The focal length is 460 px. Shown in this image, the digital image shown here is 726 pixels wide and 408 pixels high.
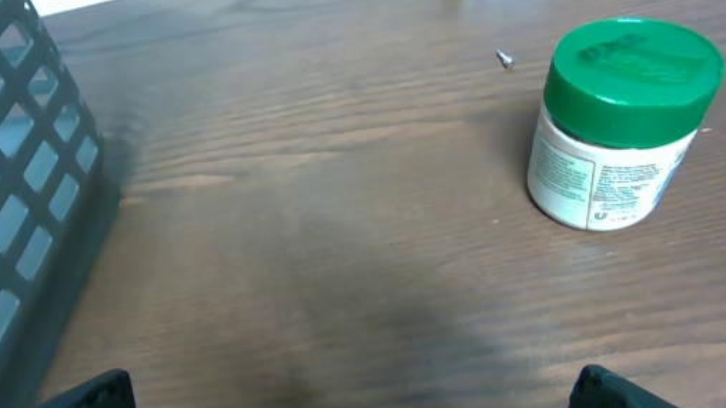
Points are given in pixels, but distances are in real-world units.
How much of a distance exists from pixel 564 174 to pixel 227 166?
20.8cm

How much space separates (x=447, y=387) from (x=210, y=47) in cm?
35.8

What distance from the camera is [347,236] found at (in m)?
0.26

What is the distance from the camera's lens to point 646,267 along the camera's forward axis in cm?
23.0

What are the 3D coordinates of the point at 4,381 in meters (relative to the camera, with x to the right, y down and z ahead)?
(-0.162, 0.080, 0.199)

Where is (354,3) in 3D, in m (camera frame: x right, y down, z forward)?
(-0.009, -0.186, 0.440)

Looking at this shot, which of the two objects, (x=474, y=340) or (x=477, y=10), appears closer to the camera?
(x=474, y=340)

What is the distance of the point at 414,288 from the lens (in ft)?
0.78

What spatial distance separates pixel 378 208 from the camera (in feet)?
0.90

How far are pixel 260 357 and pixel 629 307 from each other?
0.580 feet

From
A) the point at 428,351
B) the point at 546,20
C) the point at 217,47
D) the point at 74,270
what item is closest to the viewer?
the point at 428,351

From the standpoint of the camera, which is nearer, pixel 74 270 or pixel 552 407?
pixel 552 407

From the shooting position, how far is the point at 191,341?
22.9 centimetres

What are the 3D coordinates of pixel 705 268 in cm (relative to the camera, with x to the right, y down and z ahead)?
(16.5, 3.2, 22.6)

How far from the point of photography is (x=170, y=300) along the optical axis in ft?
0.81

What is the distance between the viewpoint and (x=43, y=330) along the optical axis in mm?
226

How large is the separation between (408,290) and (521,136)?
13.2cm

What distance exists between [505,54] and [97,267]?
0.32m

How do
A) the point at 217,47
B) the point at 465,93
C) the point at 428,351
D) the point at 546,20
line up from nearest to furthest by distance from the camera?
the point at 428,351 → the point at 465,93 → the point at 546,20 → the point at 217,47

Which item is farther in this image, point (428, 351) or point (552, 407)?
point (428, 351)

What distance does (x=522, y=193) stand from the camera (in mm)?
268

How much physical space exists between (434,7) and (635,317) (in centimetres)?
30.8

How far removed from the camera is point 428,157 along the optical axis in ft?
0.97
